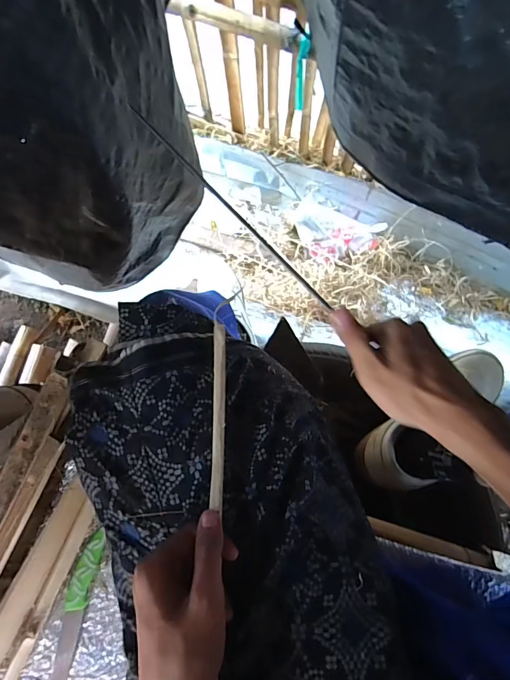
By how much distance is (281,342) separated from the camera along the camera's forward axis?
619 millimetres

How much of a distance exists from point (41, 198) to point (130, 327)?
23.3 cm

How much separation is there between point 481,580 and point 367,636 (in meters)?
0.218

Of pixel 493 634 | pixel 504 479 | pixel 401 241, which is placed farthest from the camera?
pixel 401 241

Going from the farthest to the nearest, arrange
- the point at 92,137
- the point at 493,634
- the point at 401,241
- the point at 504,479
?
1. the point at 401,241
2. the point at 92,137
3. the point at 493,634
4. the point at 504,479

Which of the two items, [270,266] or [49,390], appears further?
[270,266]

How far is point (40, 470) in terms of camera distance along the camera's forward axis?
0.428 m

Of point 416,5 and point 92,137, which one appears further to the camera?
point 92,137

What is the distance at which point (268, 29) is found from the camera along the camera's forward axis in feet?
2.352

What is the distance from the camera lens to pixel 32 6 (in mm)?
287

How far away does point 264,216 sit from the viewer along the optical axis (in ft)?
3.483

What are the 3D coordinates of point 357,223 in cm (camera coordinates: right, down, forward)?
(26.4, -30.1, 100.5)

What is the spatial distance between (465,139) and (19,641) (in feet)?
2.384

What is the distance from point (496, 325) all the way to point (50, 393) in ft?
3.481

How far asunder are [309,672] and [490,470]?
0.627 ft

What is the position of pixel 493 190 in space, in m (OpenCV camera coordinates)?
(0.306, -0.191, 0.498)

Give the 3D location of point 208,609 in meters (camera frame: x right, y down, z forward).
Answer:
(-0.030, 0.171, 0.251)

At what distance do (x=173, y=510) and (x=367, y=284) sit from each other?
813 millimetres

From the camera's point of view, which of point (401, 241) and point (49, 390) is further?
point (401, 241)

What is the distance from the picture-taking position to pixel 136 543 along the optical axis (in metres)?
0.324

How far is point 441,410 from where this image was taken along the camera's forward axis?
281mm

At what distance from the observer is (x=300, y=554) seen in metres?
0.304

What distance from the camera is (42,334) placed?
3.466 ft
